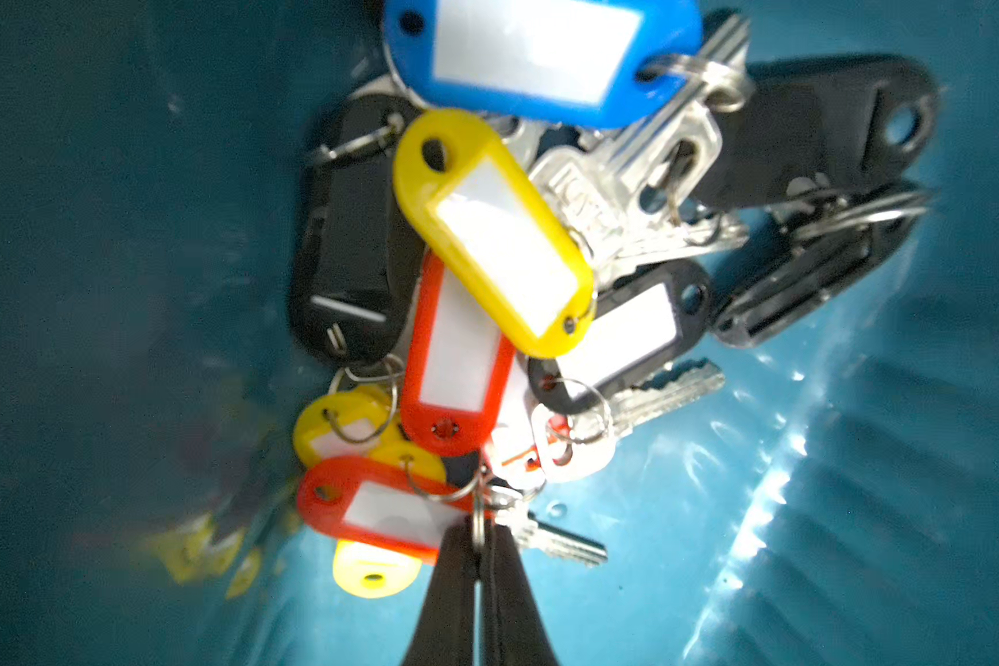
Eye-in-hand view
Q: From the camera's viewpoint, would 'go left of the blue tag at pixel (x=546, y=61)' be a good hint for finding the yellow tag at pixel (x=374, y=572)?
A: Yes.
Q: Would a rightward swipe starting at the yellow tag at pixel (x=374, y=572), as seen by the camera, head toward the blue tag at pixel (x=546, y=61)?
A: Yes.
